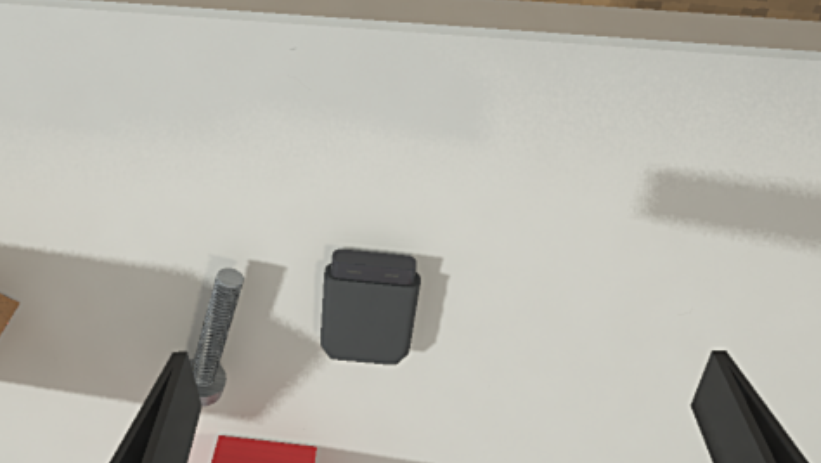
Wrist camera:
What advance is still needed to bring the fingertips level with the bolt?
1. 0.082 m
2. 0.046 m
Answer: 1. 0.082 m
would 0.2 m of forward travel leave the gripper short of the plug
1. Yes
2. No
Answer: 2. No
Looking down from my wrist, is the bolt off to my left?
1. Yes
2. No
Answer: 1. Yes
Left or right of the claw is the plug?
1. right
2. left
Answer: 2. left
